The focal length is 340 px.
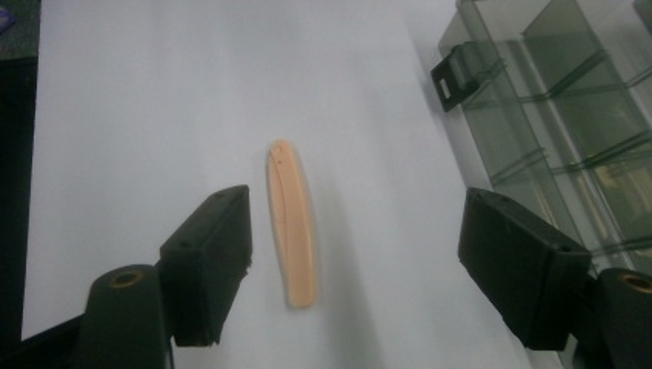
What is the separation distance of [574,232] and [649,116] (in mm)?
142

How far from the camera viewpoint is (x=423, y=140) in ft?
0.622

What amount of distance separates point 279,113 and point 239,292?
0.095 meters

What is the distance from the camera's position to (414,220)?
0.568ft

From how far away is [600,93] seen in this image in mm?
178

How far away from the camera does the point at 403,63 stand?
0.206 meters

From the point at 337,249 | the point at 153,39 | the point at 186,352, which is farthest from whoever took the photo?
the point at 153,39

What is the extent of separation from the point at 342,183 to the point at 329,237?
1.14 inches

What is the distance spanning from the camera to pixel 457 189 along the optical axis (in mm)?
182

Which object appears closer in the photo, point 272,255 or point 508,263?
point 508,263

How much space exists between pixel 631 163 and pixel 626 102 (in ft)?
0.103

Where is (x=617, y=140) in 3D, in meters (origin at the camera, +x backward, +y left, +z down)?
(-0.174, -0.153, -0.023)

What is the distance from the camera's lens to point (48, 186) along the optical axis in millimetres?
156

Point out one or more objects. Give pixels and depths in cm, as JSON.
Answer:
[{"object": "flat peach-coloured strip", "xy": [292, 231], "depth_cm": 15.7}]

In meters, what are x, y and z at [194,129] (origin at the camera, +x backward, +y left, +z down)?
(-0.175, 0.068, -0.029)

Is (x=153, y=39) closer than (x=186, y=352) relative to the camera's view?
No

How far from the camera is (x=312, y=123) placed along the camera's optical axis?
0.603ft

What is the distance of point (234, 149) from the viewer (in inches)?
6.83
